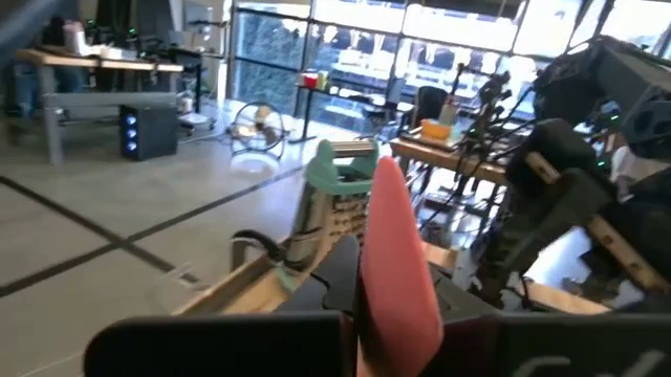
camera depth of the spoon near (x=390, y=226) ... 0.07 m
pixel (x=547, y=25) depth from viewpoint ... 3.52 m
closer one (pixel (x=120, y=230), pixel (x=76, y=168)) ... pixel (x=120, y=230)
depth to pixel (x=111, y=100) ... 2.87 m
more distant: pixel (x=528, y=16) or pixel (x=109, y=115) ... pixel (x=528, y=16)
